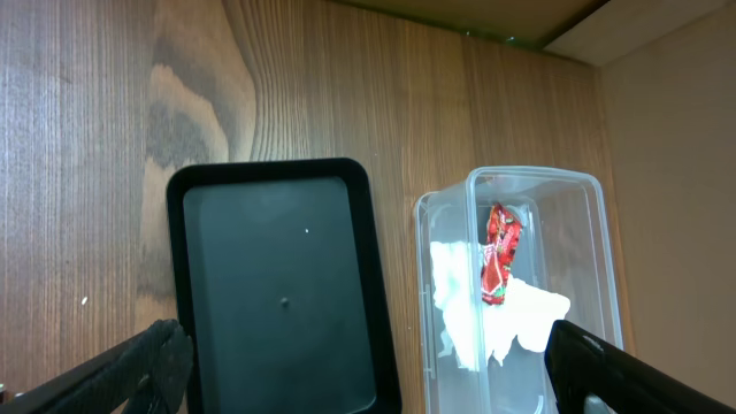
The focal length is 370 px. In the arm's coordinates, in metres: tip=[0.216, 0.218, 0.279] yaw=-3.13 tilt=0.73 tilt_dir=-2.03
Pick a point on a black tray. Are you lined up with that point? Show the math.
Black tray: at (276, 276)
Where the gripper would land if lowered straight down: (252, 292)
Error right in the image ≈ 0.023 m
Error up in the image ≈ 0.015 m
Image right, in the arm's axes = (cos(yaw), sin(yaw)) = (cos(-3.13), sin(-3.13)) = (-1.000, -0.012)
Image up, in the arm's axes = (-sin(yaw), cos(yaw)) = (0.012, -1.000)
Move = error right × image right + error up × image up = 0.023 × (-1.000, -0.012) + 0.015 × (0.012, -1.000) = (-0.023, -0.015) m
Goal = tip + move = (0.216, 0.218) + (-0.023, -0.015) = (0.193, 0.203) m
Distance to move = √((-0.023)² + (-0.015)²) = 0.027 m
Lined up (within 0.02 m)? 0.027 ≥ 0.02, so no
